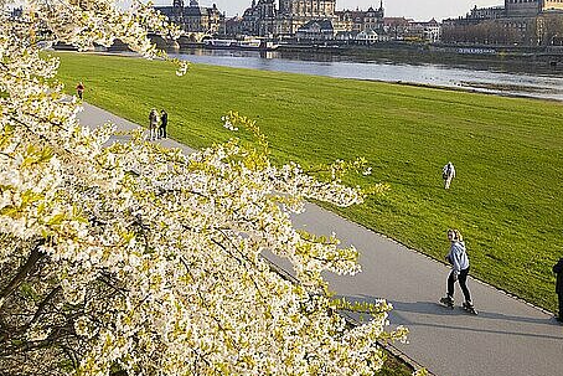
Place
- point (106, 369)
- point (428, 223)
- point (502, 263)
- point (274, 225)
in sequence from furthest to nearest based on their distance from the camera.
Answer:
point (428, 223), point (502, 263), point (274, 225), point (106, 369)

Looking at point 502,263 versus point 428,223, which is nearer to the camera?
point 502,263

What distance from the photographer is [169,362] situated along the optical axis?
12.6ft

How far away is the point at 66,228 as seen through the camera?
3200 mm

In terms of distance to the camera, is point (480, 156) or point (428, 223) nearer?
point (428, 223)

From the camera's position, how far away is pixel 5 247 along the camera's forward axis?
4708 mm

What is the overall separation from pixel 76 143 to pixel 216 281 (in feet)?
4.88

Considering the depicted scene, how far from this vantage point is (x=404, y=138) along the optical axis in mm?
30065

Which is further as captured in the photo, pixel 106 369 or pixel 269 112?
pixel 269 112

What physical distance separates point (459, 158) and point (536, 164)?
3.03m

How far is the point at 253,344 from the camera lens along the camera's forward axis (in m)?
4.11

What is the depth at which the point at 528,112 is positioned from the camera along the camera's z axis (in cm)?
4091

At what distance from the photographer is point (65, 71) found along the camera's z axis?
54.5 m

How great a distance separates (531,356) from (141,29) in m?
7.85

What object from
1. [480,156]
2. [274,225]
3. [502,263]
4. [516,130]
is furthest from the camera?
[516,130]

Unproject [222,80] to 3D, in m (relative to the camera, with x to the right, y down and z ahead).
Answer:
(-5.16, -9.45, 53.82)

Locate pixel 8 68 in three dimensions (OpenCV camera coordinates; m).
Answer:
(-2.46, -1.07, 5.45)

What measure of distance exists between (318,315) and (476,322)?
6.88 meters

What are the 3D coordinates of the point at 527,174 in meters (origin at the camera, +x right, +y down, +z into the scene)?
(9.33, -0.53, 24.00)

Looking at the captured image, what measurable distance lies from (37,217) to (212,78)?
5246cm

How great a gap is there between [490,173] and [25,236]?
22.8 m

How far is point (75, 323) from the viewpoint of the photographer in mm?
4436

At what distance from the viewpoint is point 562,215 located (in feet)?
62.1
